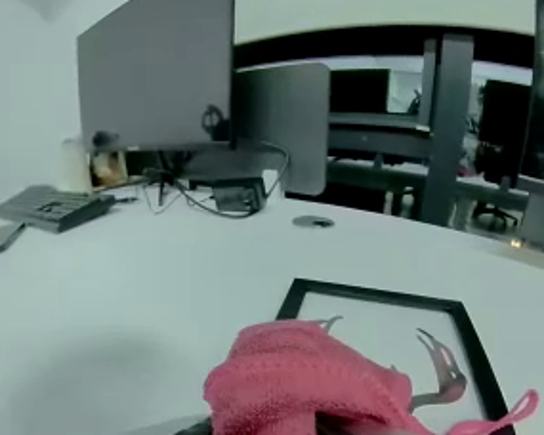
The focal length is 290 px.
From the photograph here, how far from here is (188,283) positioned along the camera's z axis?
10.55 inches

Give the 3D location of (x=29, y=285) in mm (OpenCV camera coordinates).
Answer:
(-276, 65, 262)

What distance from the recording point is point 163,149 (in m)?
0.60

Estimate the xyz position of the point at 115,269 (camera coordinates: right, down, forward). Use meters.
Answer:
(-0.177, 0.054, 0.295)

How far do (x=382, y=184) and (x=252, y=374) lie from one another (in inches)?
50.77

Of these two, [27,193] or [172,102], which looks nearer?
[172,102]

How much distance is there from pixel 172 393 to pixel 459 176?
2.614 ft

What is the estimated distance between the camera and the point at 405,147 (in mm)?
744

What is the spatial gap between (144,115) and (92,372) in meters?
0.59

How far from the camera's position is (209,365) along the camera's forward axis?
0.16m

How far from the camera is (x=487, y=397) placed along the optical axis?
0.403 feet

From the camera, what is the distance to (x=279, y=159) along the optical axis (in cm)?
56.9

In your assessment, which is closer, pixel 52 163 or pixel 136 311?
pixel 136 311

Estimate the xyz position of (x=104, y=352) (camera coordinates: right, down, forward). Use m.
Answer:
(-0.121, 0.091, 0.171)

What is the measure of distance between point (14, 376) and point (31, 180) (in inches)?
59.41

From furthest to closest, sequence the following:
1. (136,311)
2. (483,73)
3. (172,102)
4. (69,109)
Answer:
(69,109), (483,73), (172,102), (136,311)

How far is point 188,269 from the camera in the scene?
0.29 meters

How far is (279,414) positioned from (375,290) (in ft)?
0.58

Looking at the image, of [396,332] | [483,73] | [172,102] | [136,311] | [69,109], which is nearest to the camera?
[396,332]

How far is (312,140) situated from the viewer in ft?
1.71

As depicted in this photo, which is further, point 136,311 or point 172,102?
point 172,102

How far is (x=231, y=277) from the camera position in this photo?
0.911 feet

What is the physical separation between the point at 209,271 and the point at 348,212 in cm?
30.0
